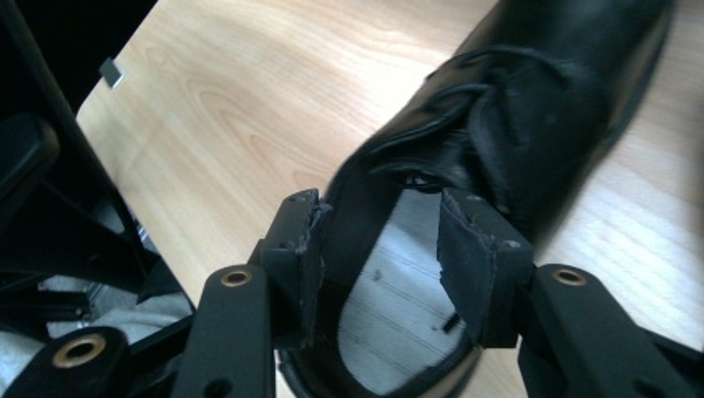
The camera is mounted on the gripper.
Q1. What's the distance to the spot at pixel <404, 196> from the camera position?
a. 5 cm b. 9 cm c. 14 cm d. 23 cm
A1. d

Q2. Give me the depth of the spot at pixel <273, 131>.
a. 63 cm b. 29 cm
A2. b

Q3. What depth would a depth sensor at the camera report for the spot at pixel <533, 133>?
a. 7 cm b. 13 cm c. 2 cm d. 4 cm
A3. b

